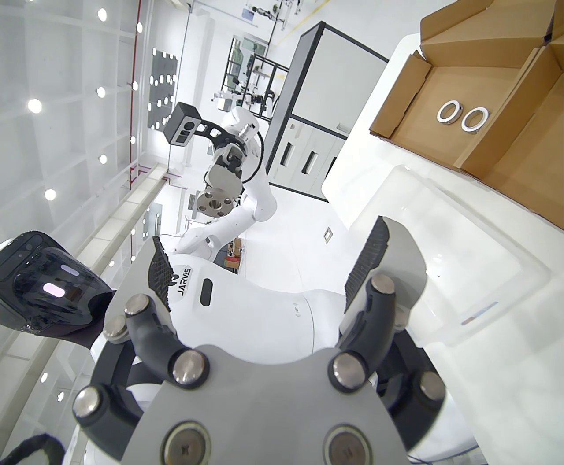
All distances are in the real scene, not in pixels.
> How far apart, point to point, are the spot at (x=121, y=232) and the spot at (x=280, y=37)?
Approx. 5406 mm
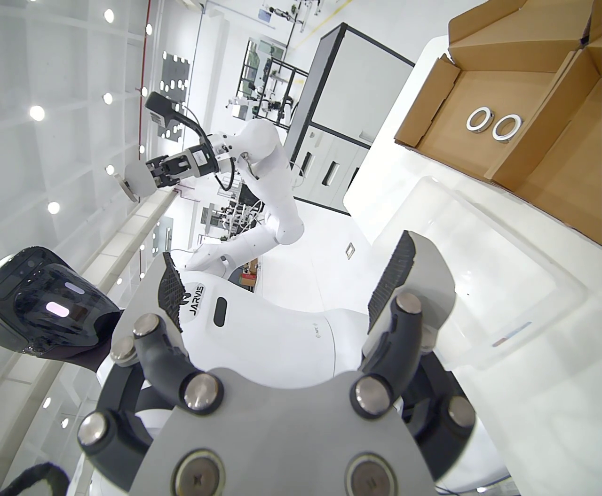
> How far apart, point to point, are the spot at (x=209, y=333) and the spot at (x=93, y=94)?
Approx. 5292 mm
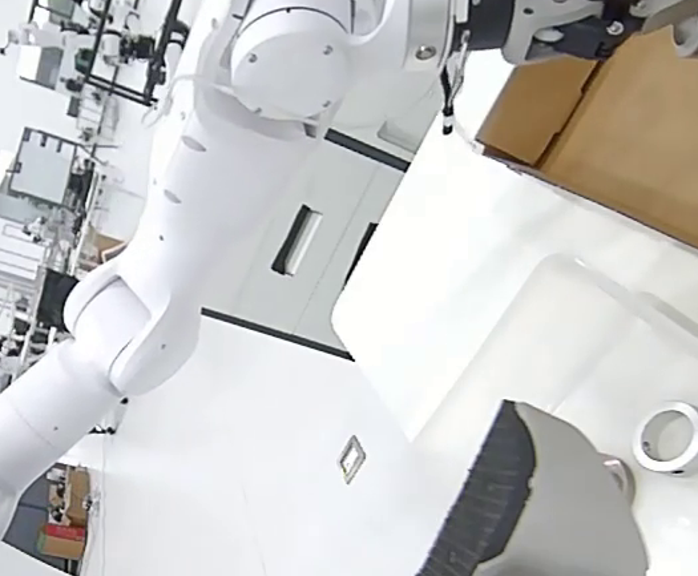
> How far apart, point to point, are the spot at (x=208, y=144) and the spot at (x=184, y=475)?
Approx. 3546 mm
